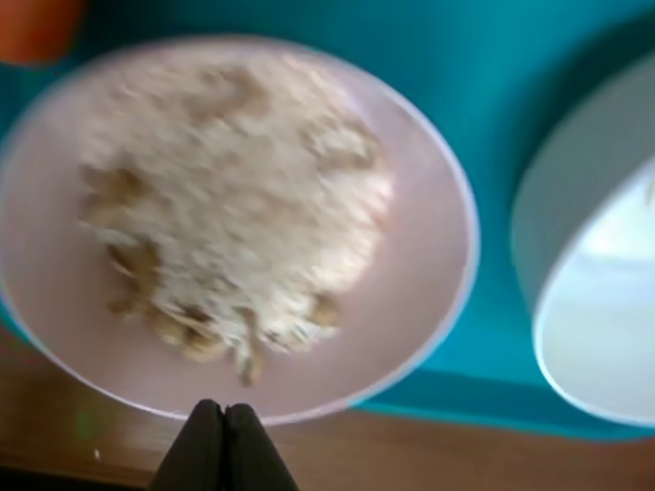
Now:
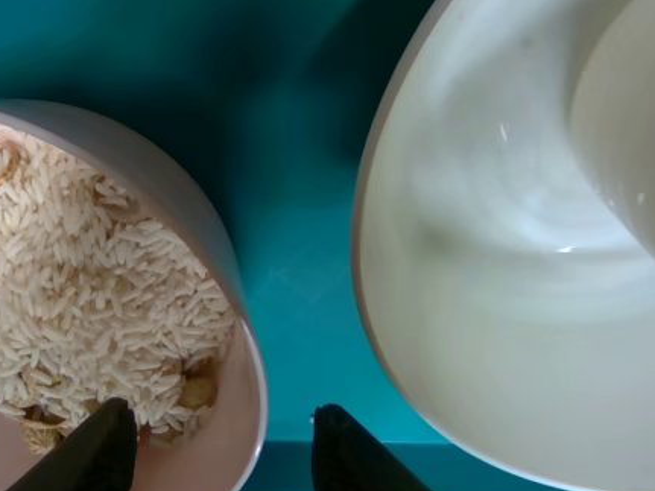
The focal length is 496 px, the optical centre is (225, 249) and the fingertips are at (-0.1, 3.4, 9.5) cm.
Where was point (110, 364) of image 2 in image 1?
[275, 282]
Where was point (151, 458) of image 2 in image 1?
[269, 357]
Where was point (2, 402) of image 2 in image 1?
[168, 298]
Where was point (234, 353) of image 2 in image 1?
[363, 287]
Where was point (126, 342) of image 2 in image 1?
[291, 267]
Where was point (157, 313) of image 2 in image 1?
[325, 249]
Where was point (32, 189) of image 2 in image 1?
[265, 123]
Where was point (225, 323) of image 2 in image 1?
[363, 263]
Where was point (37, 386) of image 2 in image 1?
[209, 290]
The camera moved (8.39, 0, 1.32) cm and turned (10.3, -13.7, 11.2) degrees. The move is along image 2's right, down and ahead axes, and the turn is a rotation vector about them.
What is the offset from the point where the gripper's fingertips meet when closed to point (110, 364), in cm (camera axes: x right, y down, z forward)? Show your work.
Same point in image 1: (275, 282)
Lens distortion: small
With the camera's turn undone = (275, 282) rotated by (-10.3, 13.7, -11.2) degrees = (418, 354)
Parallax in x = 418 - 110 = 308 px
Pixels from centre = 418 - 225 = 193 px
Depth = (focal length * move right - pixels from centre * move ahead) / parallax = (496 * 8.39 - 193 * 1.32) / 308 = (4161.44 - 254.76) / 308 = 3906.68 / 308 = 12.7 cm
Right of the camera = (x - centre x) * depth / focal length = (110 - 225) * 12.7 / 496 = -2.9 cm
Down from the camera = (y - centre y) * depth / focal length = (364 - 249) * 12.7 / 496 = 2.9 cm
From the fingertips = (right, down, depth) - fingertips = (-2.9, 2.9, 12.7) - (-0.1, 3.4, 9.5) = (-2.8, -0.5, 3.2) cm
Between the fingers? no
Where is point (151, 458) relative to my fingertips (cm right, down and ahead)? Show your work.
Same point in image 1: (269, 357)
Lens distortion: small
With the camera's turn undone = (269, 357) rotated by (-10.3, 13.7, -11.2) degrees = (432, 440)
Parallax in x = 432 - 151 = 281 px
Pixels from centre = 432 - 225 = 207 px
Depth = (focal length * move right - pixels from centre * move ahead) / parallax = (496 * 8.39 - 207 * 1.32) / 281 = (4161.44 - 273.24) / 281 = 3888.2 / 281 = 13.8 cm
Right of the camera = (x - centre x) * depth / focal length = (151 - 225) * 13.8 / 496 = -2.1 cm
Down from the camera = (y - centre y) * depth / focal length = (458 - 249) * 13.8 / 496 = 5.8 cm
From the fingertips = (right, down, depth) - fingertips = (-2.1, 5.8, 13.8) - (-0.1, 3.4, 9.5) = (-2.0, 2.4, 4.3) cm
Between the fingers? no
